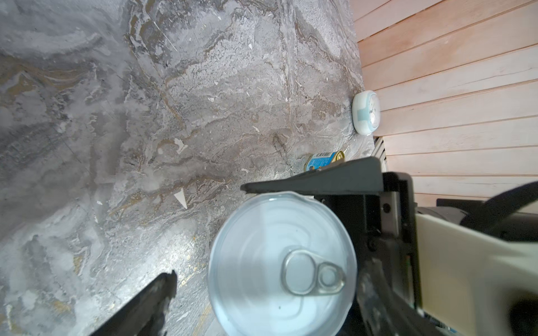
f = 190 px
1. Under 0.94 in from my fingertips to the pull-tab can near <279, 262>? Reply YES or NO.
YES
